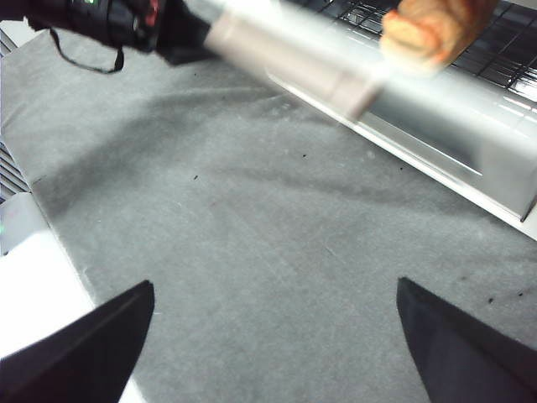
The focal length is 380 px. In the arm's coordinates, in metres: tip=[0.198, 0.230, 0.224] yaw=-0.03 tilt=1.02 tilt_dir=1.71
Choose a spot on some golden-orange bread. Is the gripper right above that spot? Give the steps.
Golden-orange bread: at (428, 31)
Where the gripper would land: (345, 394)
Offset right in the image ~ 0.095 m
Offset up in the image ~ 0.204 m
Image right, in the arm's axes = (cos(yaw), sin(yaw)) = (cos(-0.03), sin(-0.03)) = (1.000, -0.030)
Image up, in the arm's axes = (-sin(yaw), cos(yaw)) = (0.030, 1.000)
Move = offset right * image right + offset up * image up = 0.095 * (1.000, -0.030) + 0.204 * (0.030, 1.000) = (0.101, 0.201) m
Goal = tip + move = (0.198, 0.230) + (0.101, 0.201) = (0.299, 0.431) m
Length of the move = sqrt(0.101**2 + 0.201**2) = 0.225 m
Lined up (within 0.02 m)? 0.225 >= 0.02, so no
